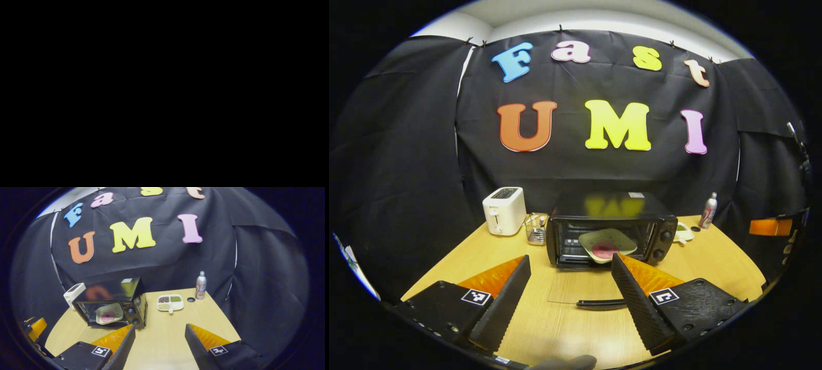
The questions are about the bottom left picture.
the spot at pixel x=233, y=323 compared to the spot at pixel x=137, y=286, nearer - The spot at pixel x=137, y=286
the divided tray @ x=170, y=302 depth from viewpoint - 0.595 m
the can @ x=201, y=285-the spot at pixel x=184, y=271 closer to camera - The can @ x=201, y=285
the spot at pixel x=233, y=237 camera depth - 0.701 m
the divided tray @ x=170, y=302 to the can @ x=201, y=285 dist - 0.225 m
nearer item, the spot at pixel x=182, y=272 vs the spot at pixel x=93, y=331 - The spot at pixel x=93, y=331
